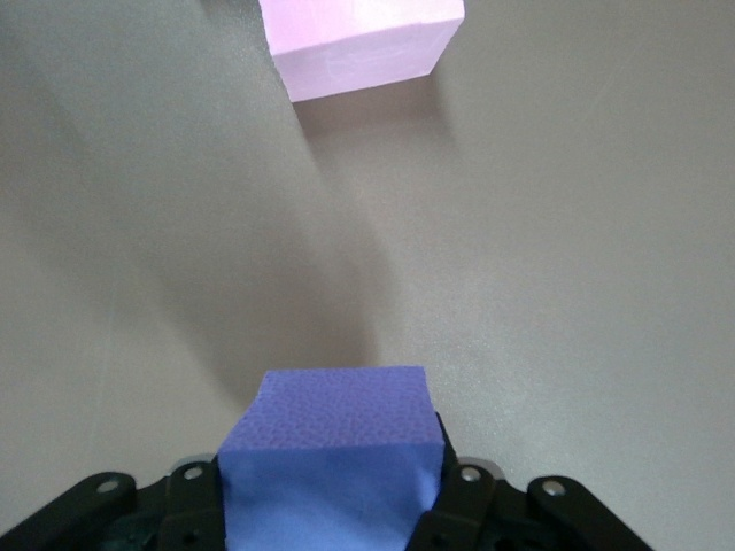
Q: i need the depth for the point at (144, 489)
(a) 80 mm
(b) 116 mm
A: (b)
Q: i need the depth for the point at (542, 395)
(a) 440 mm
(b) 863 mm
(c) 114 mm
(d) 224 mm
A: (d)
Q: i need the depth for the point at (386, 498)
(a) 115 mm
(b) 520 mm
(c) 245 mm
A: (a)
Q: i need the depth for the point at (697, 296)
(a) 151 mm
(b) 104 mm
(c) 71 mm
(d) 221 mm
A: (d)
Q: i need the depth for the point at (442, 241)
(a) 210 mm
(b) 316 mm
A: (a)
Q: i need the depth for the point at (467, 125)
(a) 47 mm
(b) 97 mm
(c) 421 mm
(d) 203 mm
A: (d)
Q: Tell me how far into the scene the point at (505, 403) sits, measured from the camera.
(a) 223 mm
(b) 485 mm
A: (a)
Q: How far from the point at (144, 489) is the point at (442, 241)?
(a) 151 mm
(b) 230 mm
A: (a)
